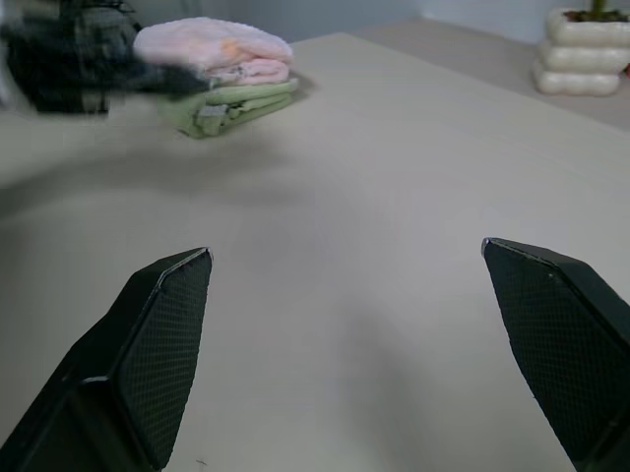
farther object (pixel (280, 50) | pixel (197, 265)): pixel (280, 50)
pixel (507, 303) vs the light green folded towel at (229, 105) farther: the light green folded towel at (229, 105)
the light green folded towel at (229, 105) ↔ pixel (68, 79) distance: 202 millimetres
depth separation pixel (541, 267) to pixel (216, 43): 350 millimetres
